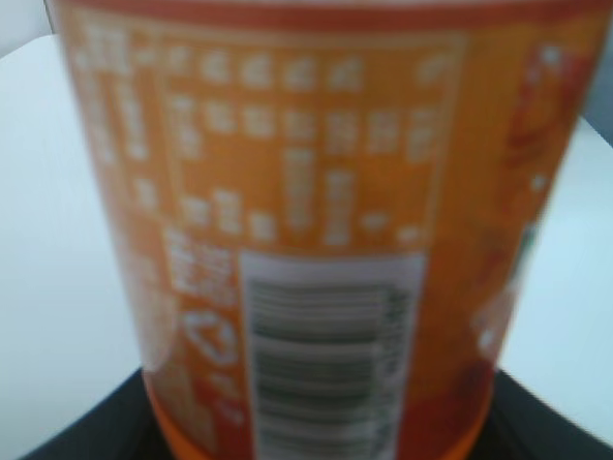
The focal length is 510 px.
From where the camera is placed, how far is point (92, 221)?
289 mm

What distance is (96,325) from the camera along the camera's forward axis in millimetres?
228

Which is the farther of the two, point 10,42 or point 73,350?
point 10,42

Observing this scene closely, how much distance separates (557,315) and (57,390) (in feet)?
0.686

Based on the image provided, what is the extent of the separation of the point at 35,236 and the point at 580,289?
0.913 feet

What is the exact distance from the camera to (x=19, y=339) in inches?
8.71

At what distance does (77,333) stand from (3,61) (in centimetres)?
38.7

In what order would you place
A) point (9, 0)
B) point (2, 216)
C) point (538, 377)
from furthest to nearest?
point (9, 0) > point (2, 216) > point (538, 377)

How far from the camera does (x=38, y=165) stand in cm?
33.6

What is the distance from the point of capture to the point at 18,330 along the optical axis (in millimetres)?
225

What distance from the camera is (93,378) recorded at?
0.674ft

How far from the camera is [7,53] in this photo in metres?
0.522

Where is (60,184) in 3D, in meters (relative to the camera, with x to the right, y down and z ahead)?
(-0.154, -0.029, 0.319)

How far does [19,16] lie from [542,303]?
0.564m

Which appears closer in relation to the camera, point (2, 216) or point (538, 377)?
point (538, 377)

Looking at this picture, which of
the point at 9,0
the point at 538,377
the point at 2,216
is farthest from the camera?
the point at 9,0

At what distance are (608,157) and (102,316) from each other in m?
0.319

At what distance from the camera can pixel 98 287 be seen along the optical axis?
9.74 inches

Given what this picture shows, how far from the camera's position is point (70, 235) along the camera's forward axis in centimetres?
27.9

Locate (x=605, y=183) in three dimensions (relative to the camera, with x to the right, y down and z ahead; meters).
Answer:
(0.181, -0.028, 0.311)

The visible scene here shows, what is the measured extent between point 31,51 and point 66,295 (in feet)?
1.248

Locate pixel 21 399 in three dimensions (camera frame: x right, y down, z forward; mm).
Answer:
(-109, 64, 198)
